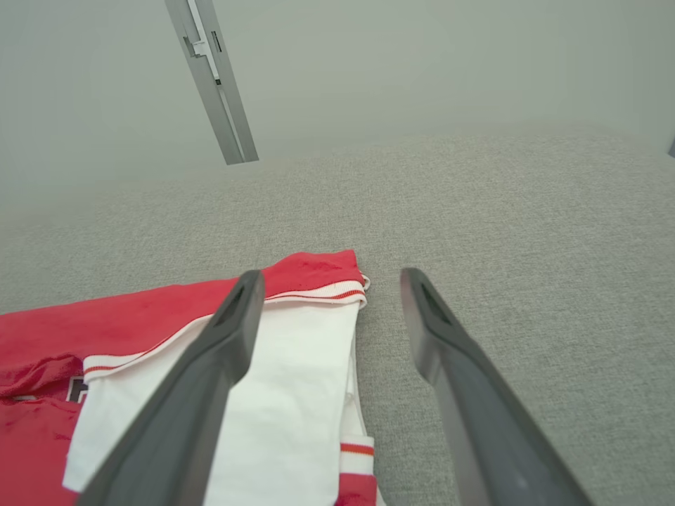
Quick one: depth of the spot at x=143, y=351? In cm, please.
20.7 cm.

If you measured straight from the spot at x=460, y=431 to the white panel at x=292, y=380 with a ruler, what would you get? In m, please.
0.126 m.

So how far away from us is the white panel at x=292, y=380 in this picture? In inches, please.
7.1 in.

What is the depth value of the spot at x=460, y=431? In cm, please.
7.0 cm.

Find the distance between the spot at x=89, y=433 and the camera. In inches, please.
6.2 in.

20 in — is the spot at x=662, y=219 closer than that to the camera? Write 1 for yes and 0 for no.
1

